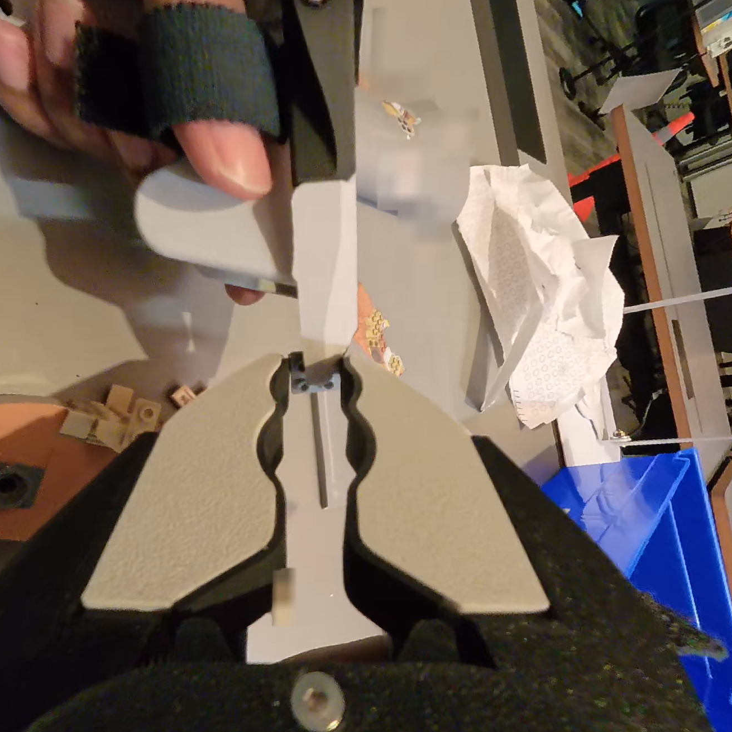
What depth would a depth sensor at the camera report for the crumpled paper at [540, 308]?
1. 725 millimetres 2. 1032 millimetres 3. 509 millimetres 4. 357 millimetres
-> 4.
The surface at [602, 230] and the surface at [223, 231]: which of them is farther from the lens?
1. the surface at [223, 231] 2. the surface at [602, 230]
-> 2.
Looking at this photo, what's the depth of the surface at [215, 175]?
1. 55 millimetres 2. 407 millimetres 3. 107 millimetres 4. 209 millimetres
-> 3.
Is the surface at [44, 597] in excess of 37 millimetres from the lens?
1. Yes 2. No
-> 1.
